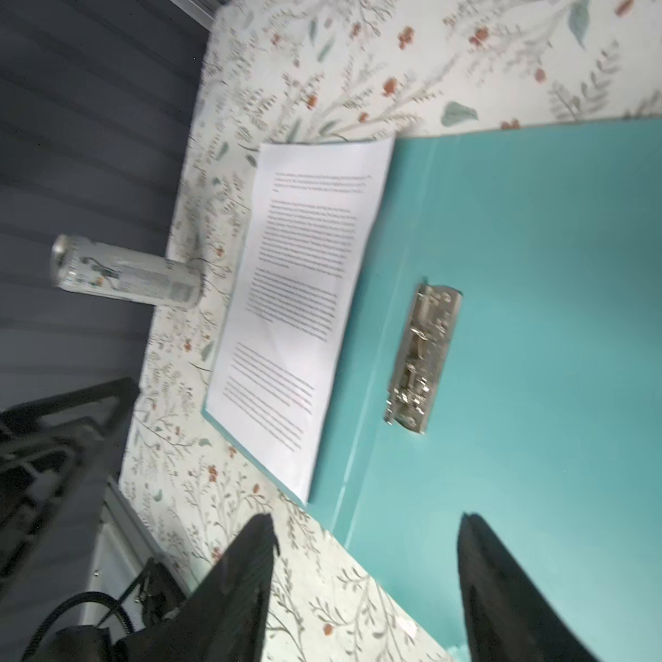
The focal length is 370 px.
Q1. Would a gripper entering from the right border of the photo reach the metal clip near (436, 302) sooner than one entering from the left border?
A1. Yes

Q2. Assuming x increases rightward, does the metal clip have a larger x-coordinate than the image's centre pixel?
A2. Yes

